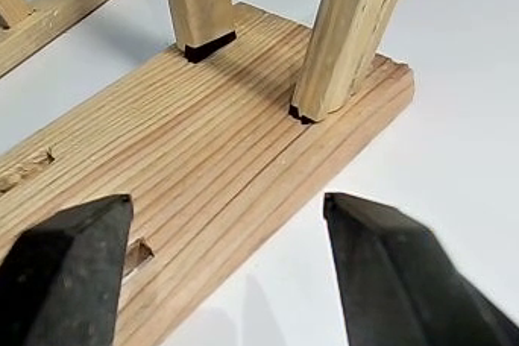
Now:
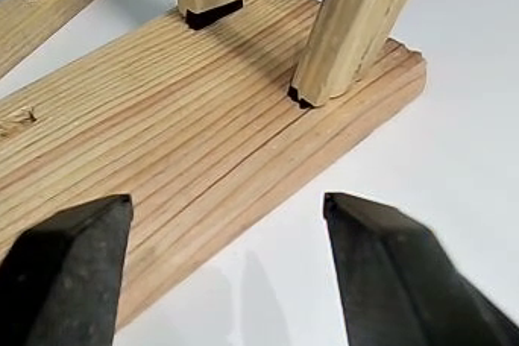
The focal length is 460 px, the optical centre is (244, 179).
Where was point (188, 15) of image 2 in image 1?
[187, 50]
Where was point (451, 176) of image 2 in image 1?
[449, 175]
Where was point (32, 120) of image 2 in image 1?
[50, 160]
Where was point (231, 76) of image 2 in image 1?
[233, 102]
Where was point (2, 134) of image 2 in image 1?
[23, 175]
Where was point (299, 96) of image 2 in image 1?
[300, 113]
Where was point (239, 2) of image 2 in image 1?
[232, 34]
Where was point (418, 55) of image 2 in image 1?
[404, 66]
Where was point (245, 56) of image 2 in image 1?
[244, 83]
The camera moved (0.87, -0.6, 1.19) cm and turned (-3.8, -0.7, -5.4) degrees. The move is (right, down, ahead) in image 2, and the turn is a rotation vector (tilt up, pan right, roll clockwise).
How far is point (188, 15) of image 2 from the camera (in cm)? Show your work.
In image 1: (187, 50)
Lens distortion: small
With the camera's turn undone = (187, 50) rotated by (3.8, 0.7, 5.4) degrees = (206, 12)
Shift in x = 206 - 188 = 18 px
Pixels from centre = 206 - 244 = -38 px
Depth = (focal length * move right - pixels from centre * move ahead) / shift = (460 * 0.87 - (-38) * 1.19) / 18 = (400.2 - (-45.22)) / 18 = 445.42 / 18 = 24.7 cm
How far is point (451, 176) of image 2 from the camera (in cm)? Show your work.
In image 1: (449, 175)
Lens distortion: small
With the camera's turn undone = (449, 175) rotated by (3.8, 0.7, 5.4) degrees = (457, 164)
Shift in y = 164 - 176 = -12 px
Pixels from centre = 164 - 179 = -15 px
Depth = (focal length * move down - pixels from centre * move ahead) / shift = (460 * (-0.6) - (-15) * 1.19) / (-12) = (-276 - (-17.85)) / (-12) = -258.15 / (-12) = 21.5 cm
